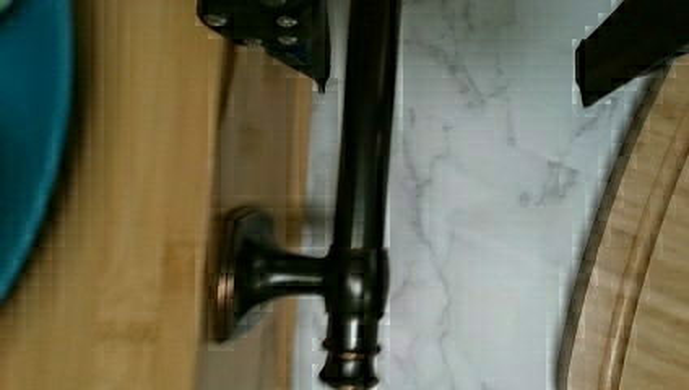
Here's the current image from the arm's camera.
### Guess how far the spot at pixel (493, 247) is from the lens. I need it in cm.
28 cm

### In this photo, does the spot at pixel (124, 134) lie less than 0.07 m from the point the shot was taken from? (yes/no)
No

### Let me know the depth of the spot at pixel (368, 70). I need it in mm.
201 mm

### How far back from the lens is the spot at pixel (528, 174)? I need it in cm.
28 cm

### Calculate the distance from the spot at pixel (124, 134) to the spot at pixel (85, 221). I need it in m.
0.03 m

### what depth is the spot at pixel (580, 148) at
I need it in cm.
27 cm

